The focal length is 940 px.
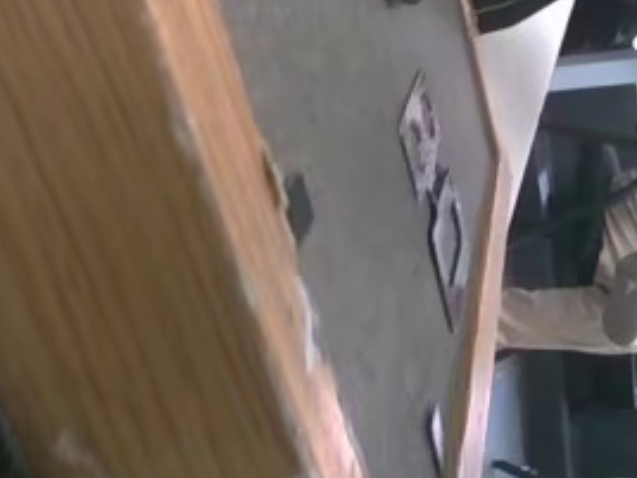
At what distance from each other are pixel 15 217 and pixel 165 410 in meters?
0.016

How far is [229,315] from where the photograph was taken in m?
0.063

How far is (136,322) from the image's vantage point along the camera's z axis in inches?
2.41

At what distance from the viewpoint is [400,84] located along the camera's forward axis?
0.468ft

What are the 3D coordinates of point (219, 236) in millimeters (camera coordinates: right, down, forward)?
(-6, 0, 61)

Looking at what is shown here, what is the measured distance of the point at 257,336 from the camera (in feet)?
0.209

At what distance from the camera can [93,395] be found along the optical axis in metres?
0.063

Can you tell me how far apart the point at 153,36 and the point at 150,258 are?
0.014 metres

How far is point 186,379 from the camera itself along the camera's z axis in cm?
6.3

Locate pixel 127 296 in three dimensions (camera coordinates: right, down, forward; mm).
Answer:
(-12, 4, 61)

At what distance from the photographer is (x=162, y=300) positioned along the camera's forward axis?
0.061 meters

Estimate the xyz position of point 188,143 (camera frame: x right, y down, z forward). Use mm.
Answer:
(-8, -6, 57)

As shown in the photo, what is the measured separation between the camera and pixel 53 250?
0.060 metres

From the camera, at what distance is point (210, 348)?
63 mm
